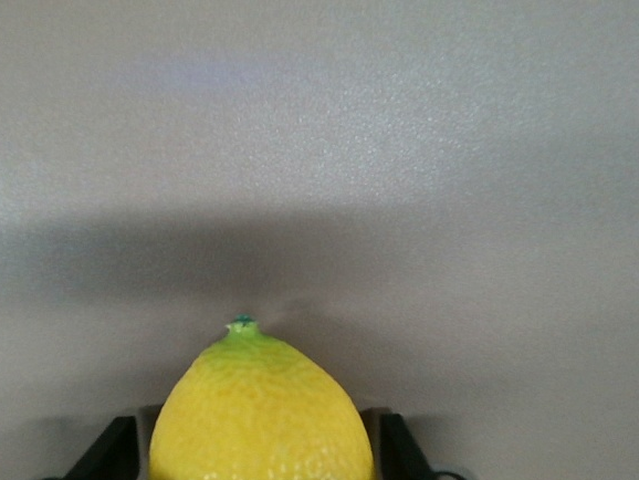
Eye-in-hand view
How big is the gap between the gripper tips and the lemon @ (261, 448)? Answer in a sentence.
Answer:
The fingertips are 0.068 meters from the lemon @ (261, 448).
